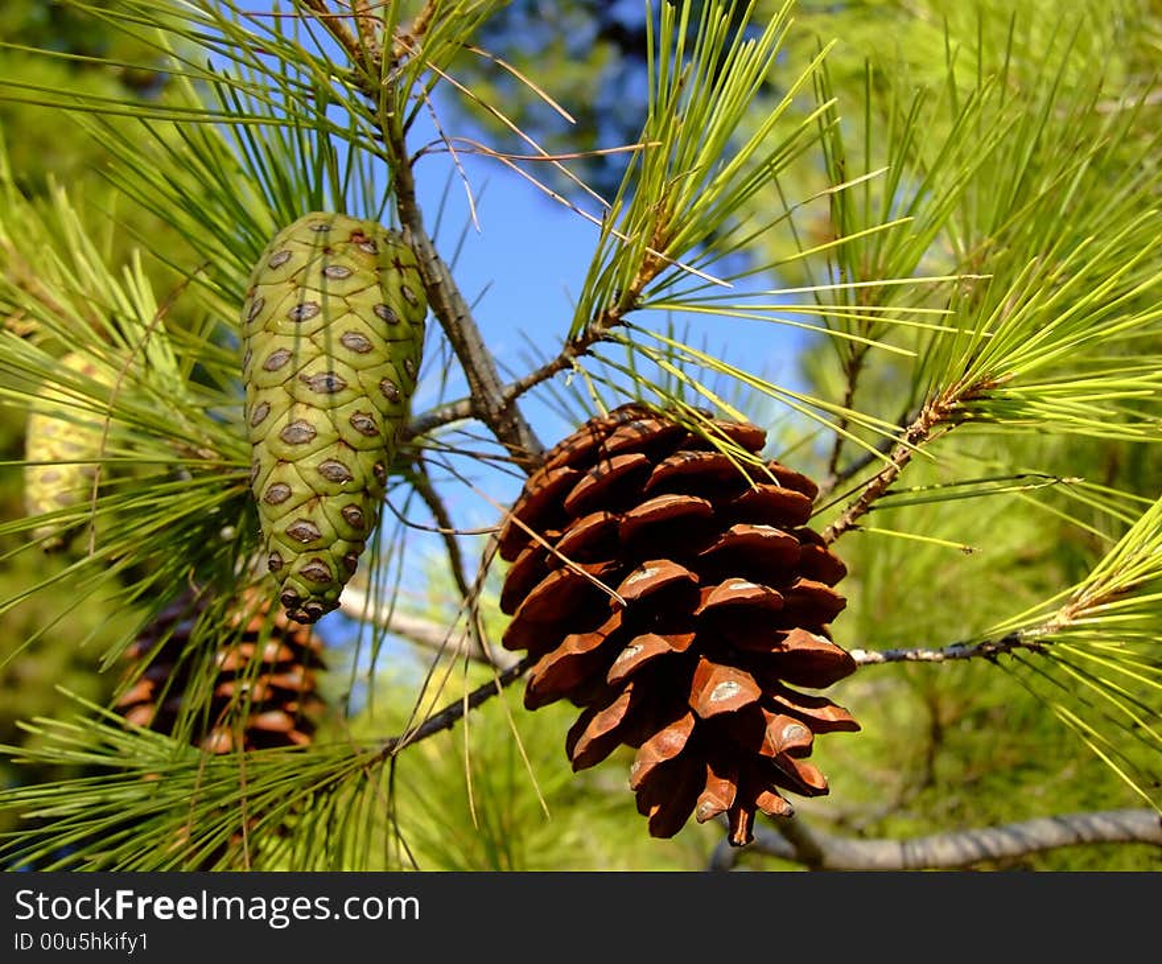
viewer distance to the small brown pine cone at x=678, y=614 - 0.362 metres
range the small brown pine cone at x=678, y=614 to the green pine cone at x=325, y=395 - 0.083 metres
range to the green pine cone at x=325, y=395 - 0.347 metres
